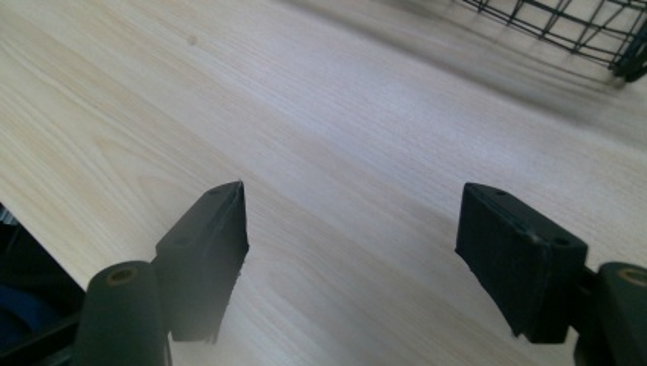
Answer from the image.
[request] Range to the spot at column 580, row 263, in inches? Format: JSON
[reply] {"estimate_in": 2.5}
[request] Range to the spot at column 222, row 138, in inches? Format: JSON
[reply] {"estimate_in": 6.7}
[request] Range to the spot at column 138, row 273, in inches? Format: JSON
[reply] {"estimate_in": 2.6}
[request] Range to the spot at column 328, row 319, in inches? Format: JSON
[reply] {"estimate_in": 5.7}
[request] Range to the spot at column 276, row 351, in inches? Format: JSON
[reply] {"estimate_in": 5.9}
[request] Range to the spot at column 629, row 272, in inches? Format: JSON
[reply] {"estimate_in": 2.5}
